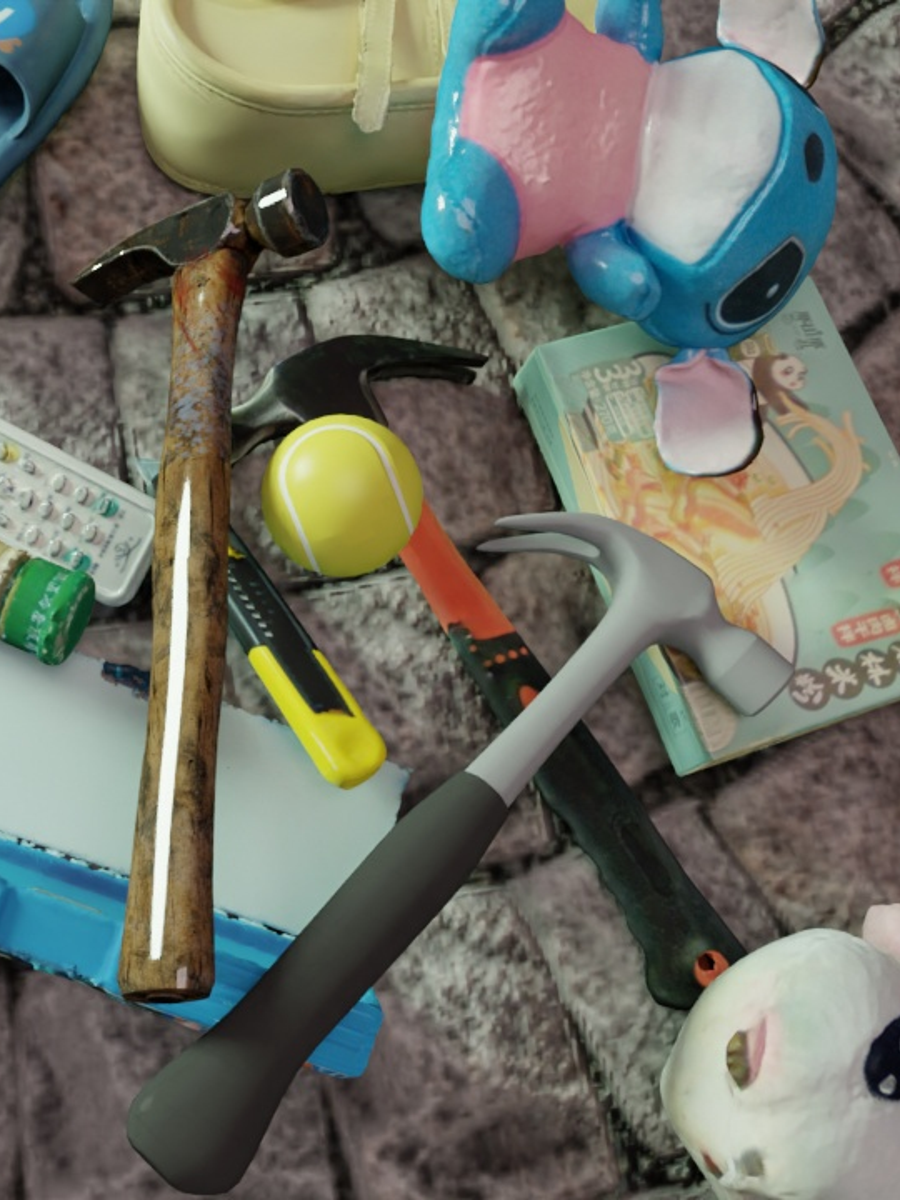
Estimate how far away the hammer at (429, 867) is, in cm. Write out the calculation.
Edges: (128, 1112), (712, 584)
True span parallel to the image plane: about 28.9 cm
Span in the image = sqrt((712 - 128)^2 + (1112 - 584)^2) = 787 px
Focal length: about 1530 px
Depth = focal length * true span / span in the image = 1530 * 28.9 / 787 = 56.2 cm
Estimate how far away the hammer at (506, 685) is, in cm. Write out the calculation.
Edges: (284, 358), (744, 953)
True span parallel to the image plane: about 32.5 cm
Span in the image = sqrt((744 - 284)^2 + (953 - 358)^2) = 752 px
Depth = focal length * true span / span in the image = 1530 * 32.5 / 752 = 66.1 cm
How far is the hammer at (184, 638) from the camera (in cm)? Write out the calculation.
Edges: (274, 176), (142, 1002)
True span parallel to the image plane: about 32.2 cm
Span in the image = sqrt((274 - 142)^2 + (1002 - 176)^2) = 836 px
Depth = focal length * true span / span in the image = 1530 * 32.2 / 836 = 58.9 cm
